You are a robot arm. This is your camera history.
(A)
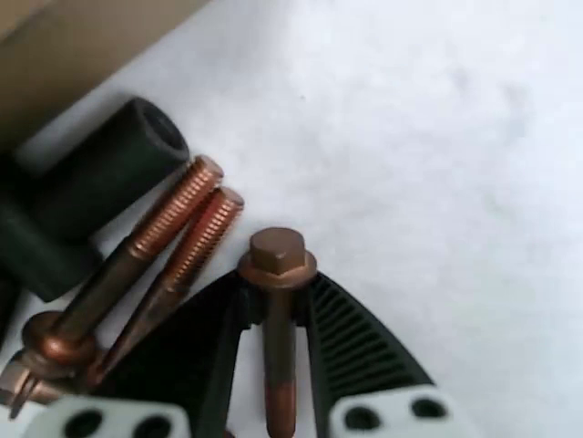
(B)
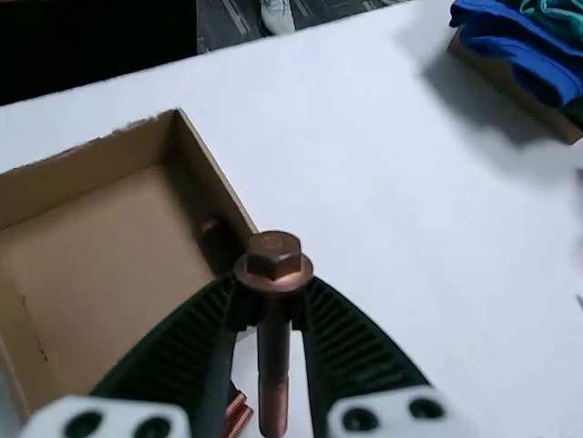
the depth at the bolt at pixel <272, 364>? 0.13 meters
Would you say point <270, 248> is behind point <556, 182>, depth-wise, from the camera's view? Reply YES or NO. NO
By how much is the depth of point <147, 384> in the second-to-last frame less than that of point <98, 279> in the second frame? 0.19 meters
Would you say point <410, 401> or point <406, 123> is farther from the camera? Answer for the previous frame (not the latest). Point <406, 123>
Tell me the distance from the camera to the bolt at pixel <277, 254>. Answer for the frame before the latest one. 0.11 meters
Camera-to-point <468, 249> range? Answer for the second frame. 0.32 meters
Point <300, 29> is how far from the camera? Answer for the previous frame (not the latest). 0.09 meters
